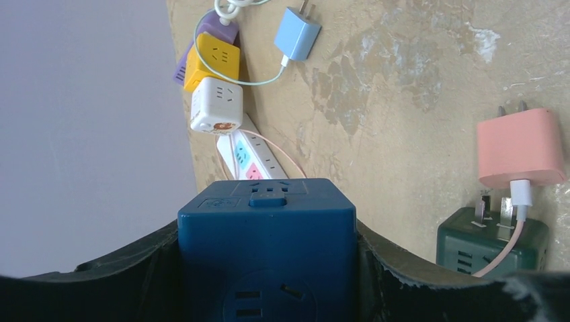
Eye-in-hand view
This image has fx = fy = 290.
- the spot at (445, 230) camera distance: 201 mm.
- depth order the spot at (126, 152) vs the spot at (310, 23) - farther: The spot at (126, 152).
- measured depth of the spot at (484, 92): 215 mm.
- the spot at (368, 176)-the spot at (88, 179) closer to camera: The spot at (368, 176).
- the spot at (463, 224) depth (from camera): 202 mm.
